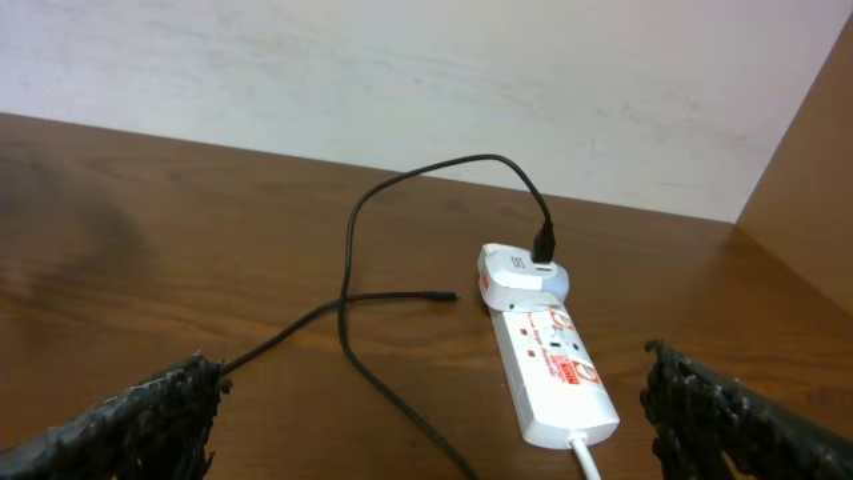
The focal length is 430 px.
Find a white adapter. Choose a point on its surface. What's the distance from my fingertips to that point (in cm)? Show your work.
Where the fingertips would meet: at (421, 397), depth ≈ 9.5 cm
White adapter: at (564, 406), depth ≈ 27.6 cm
Forward = object depth − fingertip depth = 27.6 − 9.5 = 18.1 cm
Right of the fingertips ≈ 9.1 cm
Down from the fingertips ≈ 7.3 cm
Total distance = √(forward² + right² + down²) = √(18.1² + 9.1² + 7.3²) = 21.5 cm
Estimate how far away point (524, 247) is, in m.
0.497
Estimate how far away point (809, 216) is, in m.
0.562
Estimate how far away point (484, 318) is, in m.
0.378
